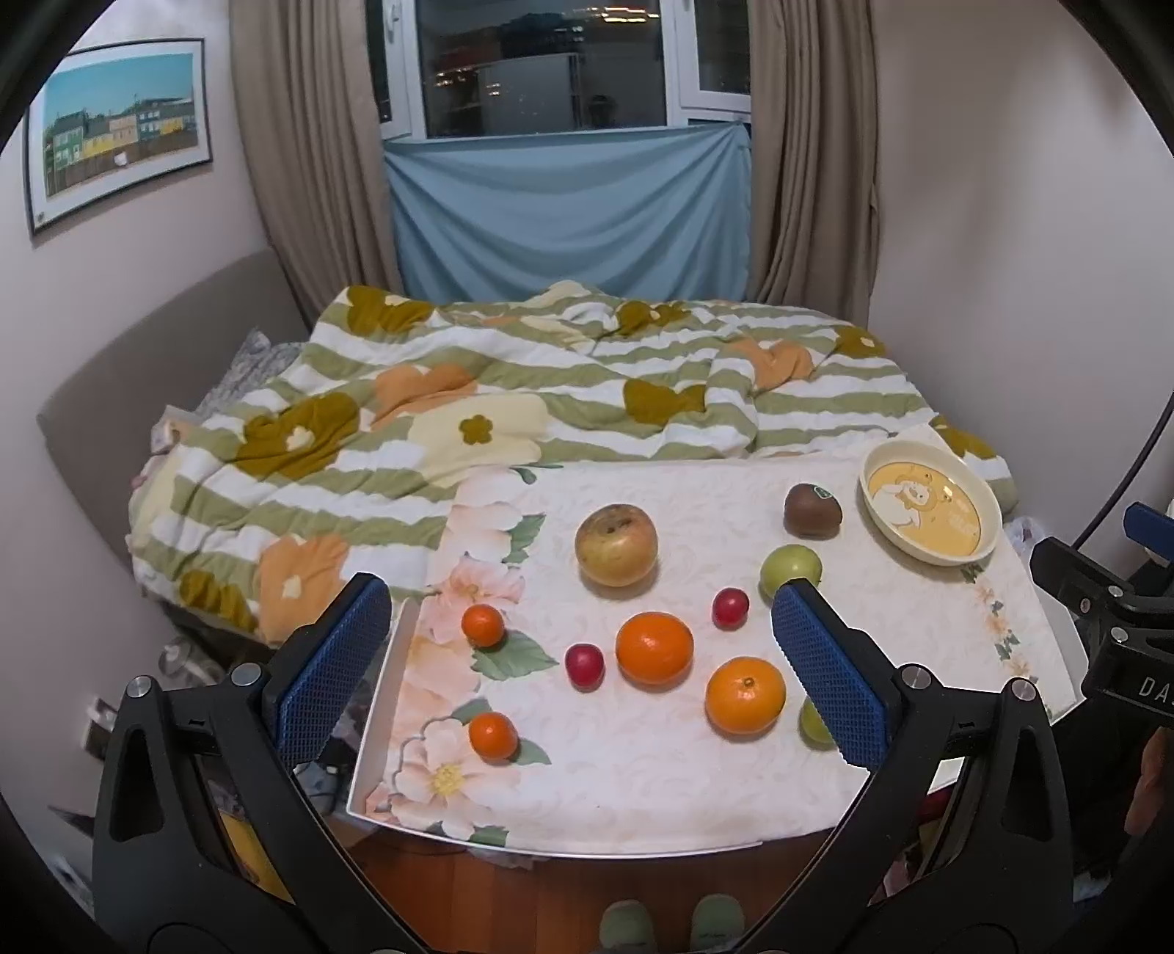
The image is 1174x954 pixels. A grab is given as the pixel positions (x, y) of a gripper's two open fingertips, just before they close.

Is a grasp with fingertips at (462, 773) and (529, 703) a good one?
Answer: Yes

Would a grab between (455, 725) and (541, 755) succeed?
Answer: Yes

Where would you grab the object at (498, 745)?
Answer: [[468, 762], [525, 718]]

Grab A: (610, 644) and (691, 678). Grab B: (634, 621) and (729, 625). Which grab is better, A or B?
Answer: A

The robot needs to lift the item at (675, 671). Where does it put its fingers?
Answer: [[602, 649], [703, 660]]

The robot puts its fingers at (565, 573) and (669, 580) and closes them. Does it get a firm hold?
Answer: No

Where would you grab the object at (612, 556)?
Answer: [[565, 551], [667, 548]]

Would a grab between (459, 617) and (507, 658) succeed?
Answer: Yes

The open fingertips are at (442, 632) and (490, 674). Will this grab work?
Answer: No

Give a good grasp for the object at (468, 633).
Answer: [[457, 645], [515, 619]]

